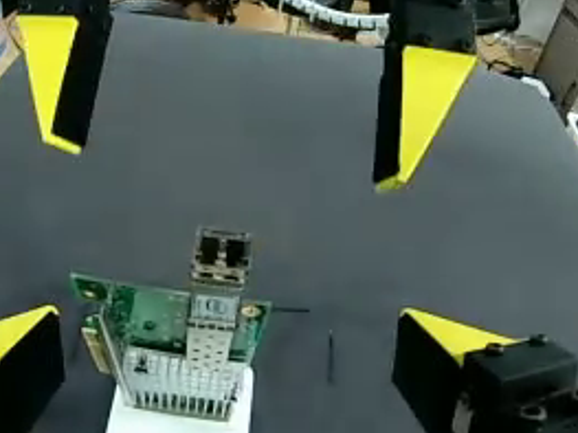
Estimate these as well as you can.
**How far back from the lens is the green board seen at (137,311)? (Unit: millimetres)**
~152 millimetres

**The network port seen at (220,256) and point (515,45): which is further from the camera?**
Point (515,45)

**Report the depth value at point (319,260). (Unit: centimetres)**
~34.3 centimetres

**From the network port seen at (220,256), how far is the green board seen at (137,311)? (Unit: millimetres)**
~43 millimetres

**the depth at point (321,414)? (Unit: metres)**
~0.270 metres

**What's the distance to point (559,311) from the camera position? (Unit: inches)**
~13.6 inches

